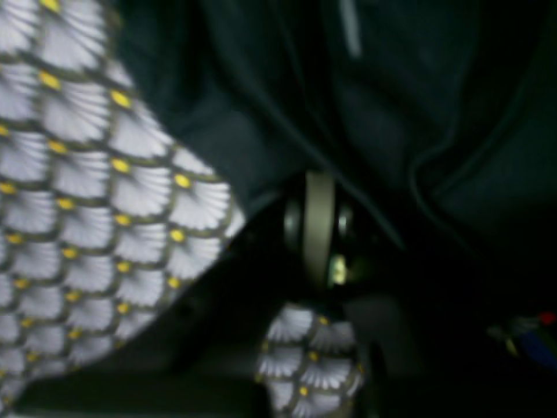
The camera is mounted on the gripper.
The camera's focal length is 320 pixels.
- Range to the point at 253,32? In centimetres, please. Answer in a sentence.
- It's roughly 10.6 cm from the lens.
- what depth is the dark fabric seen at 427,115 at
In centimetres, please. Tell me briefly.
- About 10.3 cm from the camera.
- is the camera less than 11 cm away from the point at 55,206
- No
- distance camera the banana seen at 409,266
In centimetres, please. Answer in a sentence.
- This image doesn't seem to have a banana in it.
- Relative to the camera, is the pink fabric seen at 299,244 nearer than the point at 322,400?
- I can't spot any pink fabric.
